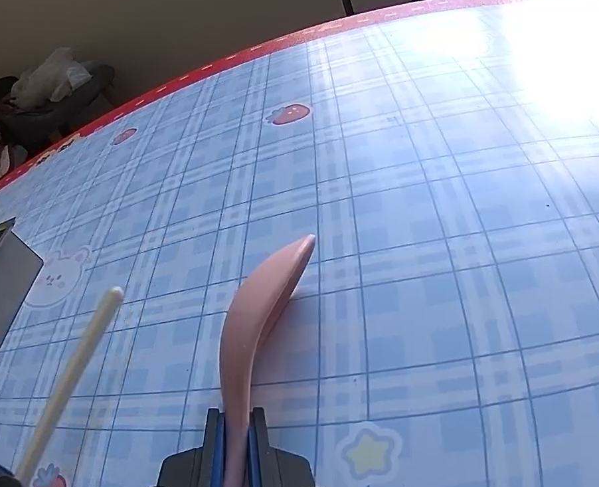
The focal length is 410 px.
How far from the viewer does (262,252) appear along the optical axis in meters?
0.18

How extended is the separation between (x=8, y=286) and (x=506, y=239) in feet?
0.92

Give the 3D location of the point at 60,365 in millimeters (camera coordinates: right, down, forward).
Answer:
(-121, 59, 176)

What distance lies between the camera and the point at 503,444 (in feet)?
0.31

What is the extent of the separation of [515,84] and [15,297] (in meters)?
0.34

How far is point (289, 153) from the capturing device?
0.23 m

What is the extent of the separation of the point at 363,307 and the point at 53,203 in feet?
1.00

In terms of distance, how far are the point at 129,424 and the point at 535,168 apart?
204 millimetres

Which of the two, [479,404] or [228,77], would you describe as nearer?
[479,404]

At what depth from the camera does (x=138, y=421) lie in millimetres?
138

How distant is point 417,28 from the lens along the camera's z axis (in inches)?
11.76

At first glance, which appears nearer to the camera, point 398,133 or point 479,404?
point 479,404

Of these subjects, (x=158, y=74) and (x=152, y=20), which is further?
(x=158, y=74)

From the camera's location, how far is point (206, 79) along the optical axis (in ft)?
1.21

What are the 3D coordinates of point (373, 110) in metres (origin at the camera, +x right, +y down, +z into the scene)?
(0.044, -0.078, 0.228)

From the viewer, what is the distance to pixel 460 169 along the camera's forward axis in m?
0.17

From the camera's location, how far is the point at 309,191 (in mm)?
197
